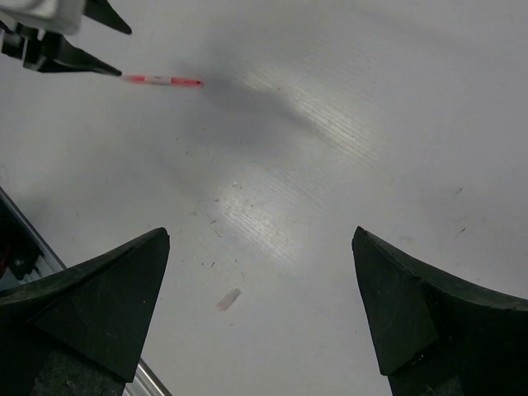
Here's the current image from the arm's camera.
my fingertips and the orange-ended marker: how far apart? about 38.4 centimeters
